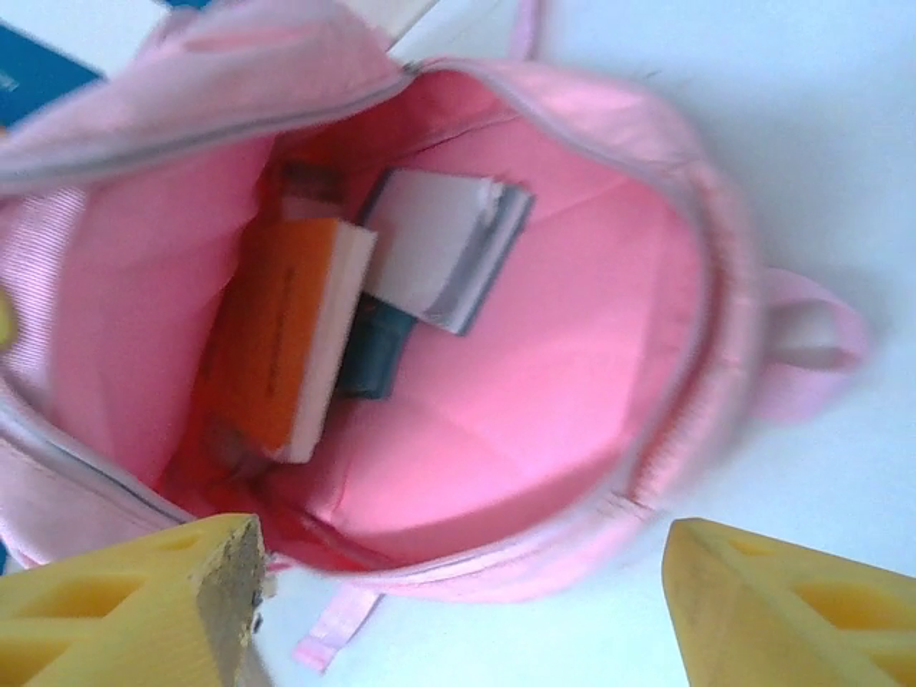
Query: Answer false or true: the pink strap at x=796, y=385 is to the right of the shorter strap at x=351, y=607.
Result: True.
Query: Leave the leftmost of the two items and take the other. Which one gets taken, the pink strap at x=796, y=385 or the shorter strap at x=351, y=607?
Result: The pink strap.
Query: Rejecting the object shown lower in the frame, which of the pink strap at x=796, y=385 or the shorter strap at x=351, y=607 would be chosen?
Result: The pink strap.
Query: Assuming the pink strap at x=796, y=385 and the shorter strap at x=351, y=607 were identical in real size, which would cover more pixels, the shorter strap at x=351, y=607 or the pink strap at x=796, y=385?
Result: The pink strap.
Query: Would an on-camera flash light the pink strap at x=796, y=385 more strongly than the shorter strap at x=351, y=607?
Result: Yes.
